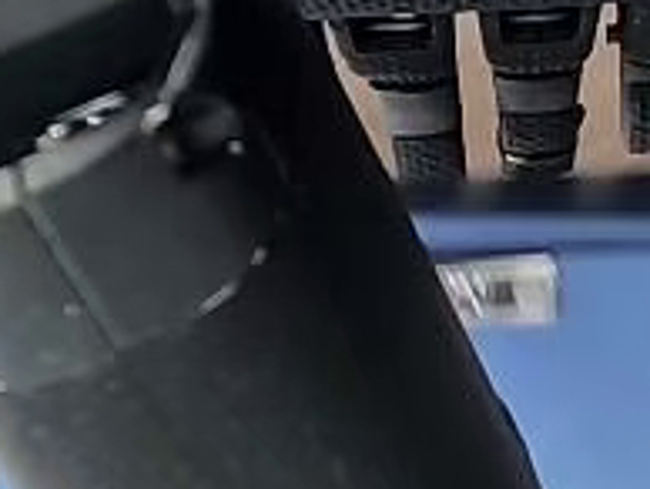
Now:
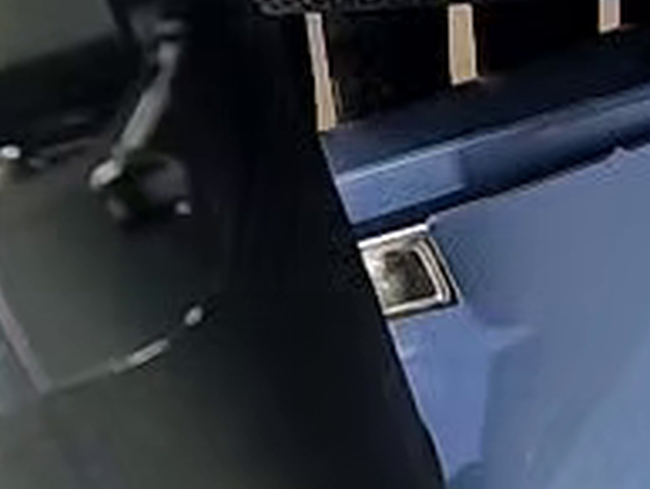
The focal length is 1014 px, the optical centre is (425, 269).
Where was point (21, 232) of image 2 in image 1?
moved
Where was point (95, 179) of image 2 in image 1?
moved
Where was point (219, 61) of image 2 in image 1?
on the gripper
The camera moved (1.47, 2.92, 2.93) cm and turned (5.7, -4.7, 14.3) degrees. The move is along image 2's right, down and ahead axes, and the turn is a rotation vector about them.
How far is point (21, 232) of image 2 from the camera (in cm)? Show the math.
Same point in image 1: it moved, so can't triangulate
Estimated depth: about 6.4 cm
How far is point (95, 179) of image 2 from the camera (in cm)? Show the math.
Same point in image 1: it moved, so can't triangulate
Estimated depth: about 6.3 cm
